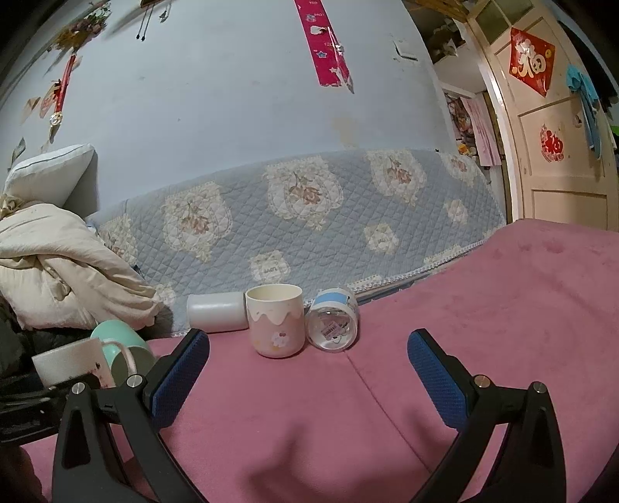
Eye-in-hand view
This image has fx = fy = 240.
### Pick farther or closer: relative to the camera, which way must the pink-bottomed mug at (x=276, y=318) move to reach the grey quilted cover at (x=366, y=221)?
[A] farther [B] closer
A

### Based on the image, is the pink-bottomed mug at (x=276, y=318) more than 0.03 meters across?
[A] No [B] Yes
B

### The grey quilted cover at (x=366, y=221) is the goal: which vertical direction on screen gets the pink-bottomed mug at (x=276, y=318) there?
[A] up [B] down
A

